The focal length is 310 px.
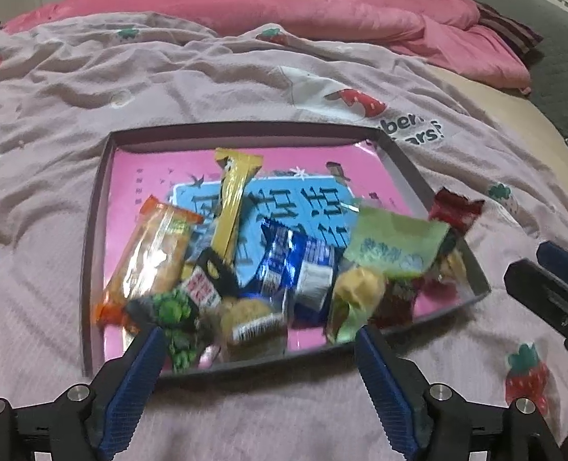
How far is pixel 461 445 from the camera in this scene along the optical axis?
5.3 centimetres

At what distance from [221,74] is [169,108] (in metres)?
0.10

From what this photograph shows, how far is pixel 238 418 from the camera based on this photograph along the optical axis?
158mm

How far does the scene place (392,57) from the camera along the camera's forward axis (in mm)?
550

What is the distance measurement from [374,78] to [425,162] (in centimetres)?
21.9

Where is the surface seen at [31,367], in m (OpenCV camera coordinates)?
(-0.156, 0.084, 0.135)

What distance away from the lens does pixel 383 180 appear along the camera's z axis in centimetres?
32.5

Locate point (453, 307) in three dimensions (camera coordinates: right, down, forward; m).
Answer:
(0.126, 0.055, 0.204)

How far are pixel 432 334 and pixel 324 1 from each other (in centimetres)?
79.7

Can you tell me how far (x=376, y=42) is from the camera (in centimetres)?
76.2

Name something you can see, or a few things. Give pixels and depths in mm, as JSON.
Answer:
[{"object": "mauve blanket", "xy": [14, 253], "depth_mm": 192}, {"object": "bed", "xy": [269, 456], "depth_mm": 147}, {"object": "pink quilt", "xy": [294, 6], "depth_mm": 602}, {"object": "shallow dark-rimmed tray", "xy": [94, 223], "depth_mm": 197}]

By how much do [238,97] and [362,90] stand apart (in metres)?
0.20

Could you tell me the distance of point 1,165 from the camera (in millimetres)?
219

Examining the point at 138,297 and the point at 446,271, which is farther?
the point at 446,271

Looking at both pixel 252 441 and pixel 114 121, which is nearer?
pixel 252 441

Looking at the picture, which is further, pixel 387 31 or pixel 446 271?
pixel 387 31

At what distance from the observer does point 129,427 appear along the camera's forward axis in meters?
0.07

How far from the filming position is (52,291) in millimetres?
175
